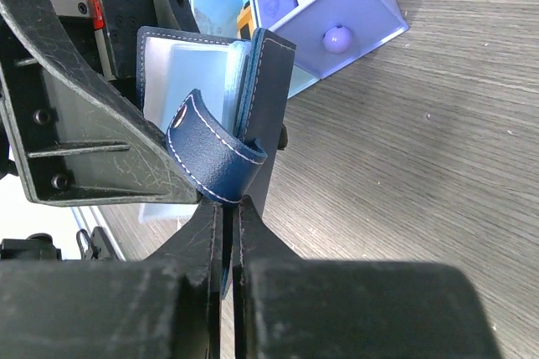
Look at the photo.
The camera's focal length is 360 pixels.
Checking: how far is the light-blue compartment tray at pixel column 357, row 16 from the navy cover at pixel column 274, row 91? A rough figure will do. 0.14 m.
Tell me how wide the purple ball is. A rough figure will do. 0.02 m.
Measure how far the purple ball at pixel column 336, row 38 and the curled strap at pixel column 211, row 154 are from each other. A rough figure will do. 0.17 m.
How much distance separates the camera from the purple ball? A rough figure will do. 0.24 m.
